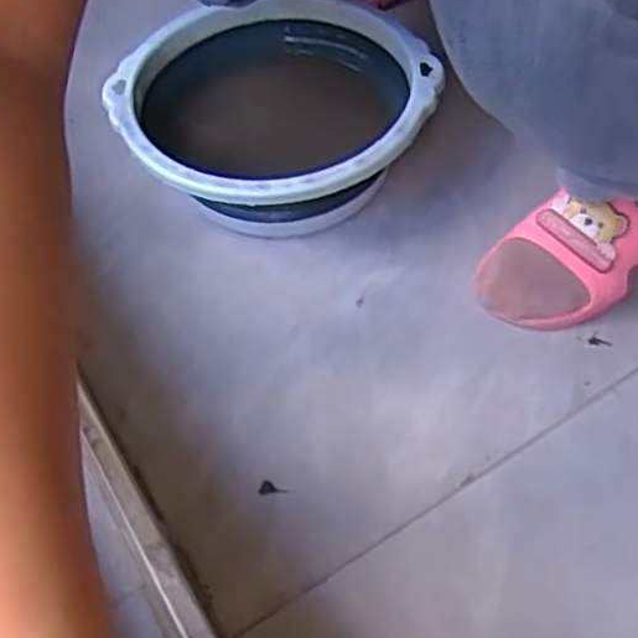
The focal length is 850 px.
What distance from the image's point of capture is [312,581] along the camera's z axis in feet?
1.65

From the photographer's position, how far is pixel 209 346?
608 mm

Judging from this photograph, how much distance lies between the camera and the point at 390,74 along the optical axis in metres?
0.69

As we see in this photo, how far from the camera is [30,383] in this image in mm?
196

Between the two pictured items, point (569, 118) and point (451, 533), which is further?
point (451, 533)

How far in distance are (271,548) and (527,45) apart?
33.3 centimetres

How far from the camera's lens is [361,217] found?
67.7cm

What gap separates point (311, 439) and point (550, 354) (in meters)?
0.18

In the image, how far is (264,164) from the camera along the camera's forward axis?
2.438 feet

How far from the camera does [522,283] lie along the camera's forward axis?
1.933ft

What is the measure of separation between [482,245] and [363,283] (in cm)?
10.1

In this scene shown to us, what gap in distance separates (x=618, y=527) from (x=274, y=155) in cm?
42.0

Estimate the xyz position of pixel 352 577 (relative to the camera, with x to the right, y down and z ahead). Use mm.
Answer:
(20, 152, 503)

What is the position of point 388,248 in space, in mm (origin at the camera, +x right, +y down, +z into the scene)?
(54, -55, 653)

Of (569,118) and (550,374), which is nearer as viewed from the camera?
(569,118)

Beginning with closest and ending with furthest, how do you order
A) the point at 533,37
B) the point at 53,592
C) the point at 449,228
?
the point at 53,592 → the point at 533,37 → the point at 449,228

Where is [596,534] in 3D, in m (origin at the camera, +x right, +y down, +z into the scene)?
(0.166, 0.129, 0.505)

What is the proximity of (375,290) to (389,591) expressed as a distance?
0.22 meters

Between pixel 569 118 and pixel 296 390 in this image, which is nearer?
pixel 569 118

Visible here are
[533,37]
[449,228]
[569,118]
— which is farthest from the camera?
[449,228]

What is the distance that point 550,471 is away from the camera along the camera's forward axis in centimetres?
53.2

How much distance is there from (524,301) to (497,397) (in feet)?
0.23

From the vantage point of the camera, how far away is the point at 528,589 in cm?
49.4
